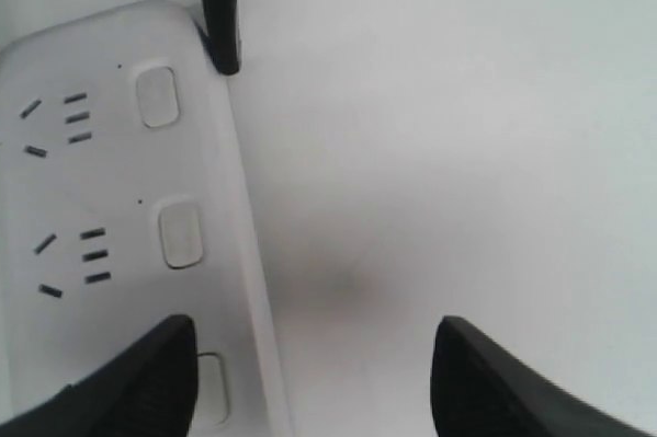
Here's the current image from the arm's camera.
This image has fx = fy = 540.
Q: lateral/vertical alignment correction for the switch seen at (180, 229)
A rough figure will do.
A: Left: 0.04m and up: 0.02m
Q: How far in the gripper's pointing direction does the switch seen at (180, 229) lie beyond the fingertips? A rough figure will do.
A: Approx. 0.04m
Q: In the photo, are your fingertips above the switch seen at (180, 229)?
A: No
